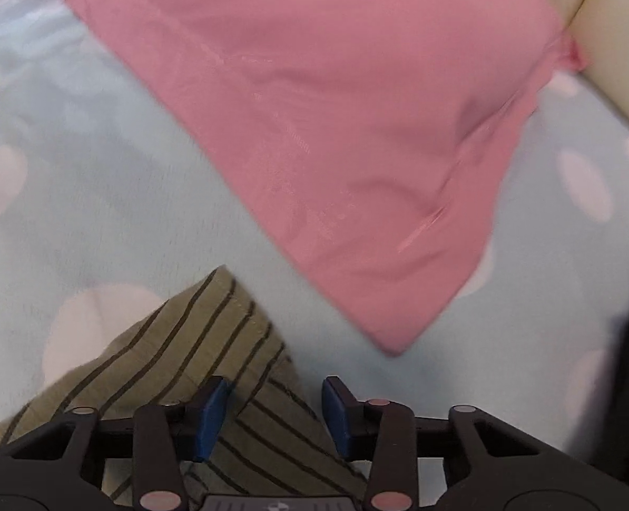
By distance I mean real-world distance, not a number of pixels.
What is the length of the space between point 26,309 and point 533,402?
25.6 cm

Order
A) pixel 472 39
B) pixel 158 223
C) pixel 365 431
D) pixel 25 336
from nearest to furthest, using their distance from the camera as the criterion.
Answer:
pixel 365 431 < pixel 25 336 < pixel 158 223 < pixel 472 39

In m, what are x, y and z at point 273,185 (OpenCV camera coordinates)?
(-0.020, -0.036, 0.197)

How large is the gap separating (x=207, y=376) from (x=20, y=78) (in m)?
0.277

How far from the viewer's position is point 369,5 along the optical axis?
0.207 m

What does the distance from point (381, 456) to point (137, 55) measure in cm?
28.1

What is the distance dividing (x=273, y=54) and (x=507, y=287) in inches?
7.39

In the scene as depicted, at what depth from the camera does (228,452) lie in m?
0.136

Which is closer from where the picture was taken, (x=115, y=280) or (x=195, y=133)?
(x=115, y=280)

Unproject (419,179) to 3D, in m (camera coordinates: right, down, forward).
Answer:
(0.056, -0.041, 0.206)

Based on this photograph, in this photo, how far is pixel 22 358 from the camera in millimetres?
137

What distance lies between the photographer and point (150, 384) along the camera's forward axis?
142 millimetres

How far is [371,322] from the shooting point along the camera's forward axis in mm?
175

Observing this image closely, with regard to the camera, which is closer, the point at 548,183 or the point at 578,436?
the point at 578,436

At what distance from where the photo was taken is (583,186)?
10.53 inches

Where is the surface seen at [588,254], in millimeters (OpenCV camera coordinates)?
(195, -5, 232)

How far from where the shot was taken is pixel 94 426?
7.9 cm

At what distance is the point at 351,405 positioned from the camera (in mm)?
109

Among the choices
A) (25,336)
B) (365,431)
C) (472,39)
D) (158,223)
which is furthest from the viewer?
(472,39)

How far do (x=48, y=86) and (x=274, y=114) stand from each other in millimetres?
176

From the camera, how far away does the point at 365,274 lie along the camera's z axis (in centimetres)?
18.4

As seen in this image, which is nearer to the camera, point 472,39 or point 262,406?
point 262,406

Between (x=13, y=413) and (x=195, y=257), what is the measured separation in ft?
0.368
